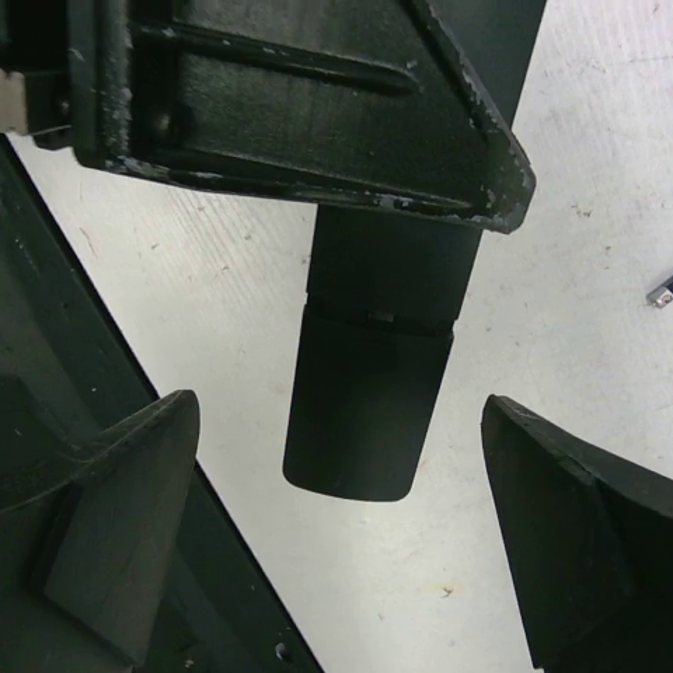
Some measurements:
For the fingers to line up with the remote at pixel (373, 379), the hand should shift one centimetre to the right.
